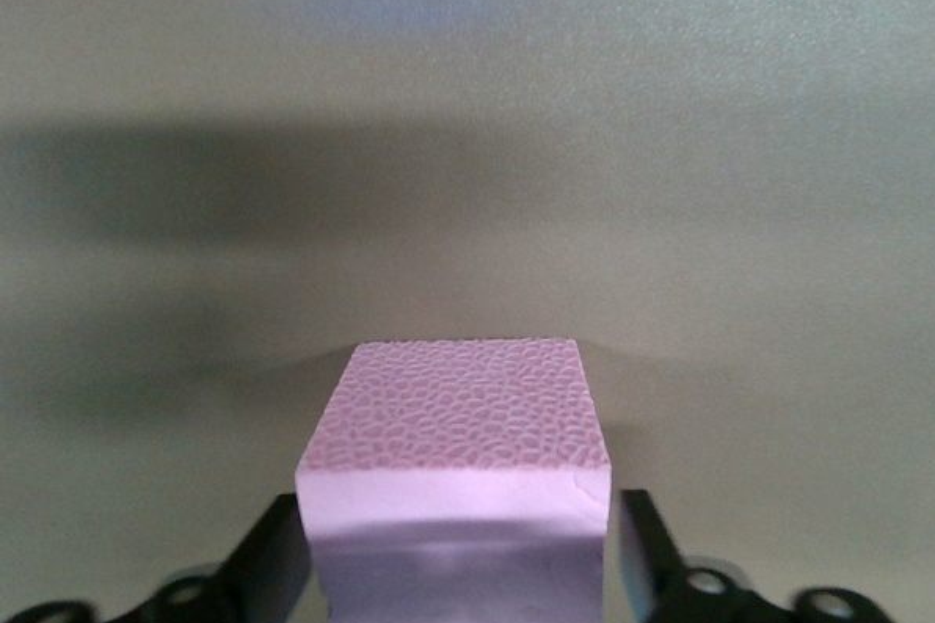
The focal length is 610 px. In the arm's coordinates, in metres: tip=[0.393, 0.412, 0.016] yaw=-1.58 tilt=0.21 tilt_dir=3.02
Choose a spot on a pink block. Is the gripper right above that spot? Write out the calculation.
Pink block: at (455, 469)
Spot straight below the gripper: (465, 505)
Error right in the picture ≈ 0.003 m
Error up in the picture ≈ 0.040 m
Picture right, in the arm's axes = (cos(yaw), sin(yaw)) = (cos(-1.58), sin(-1.58)) = (-0.009, -1.000)
Picture up, in the arm's axes = (-sin(yaw), cos(yaw)) = (1.000, -0.009)
Move = error right · picture right + error up · picture up = 0.003 · (-0.009, -1.000) + 0.040 · (1.000, -0.009) = (0.040, -0.003) m
Goal = tip + move = (0.393, 0.412) + (0.040, -0.003) = (0.433, 0.409) m
Distance to move = √(0.040² + (-0.003)²) = 0.040 m
Lined up (within 0.02 m)? 0.040 ≥ 0.02, so no
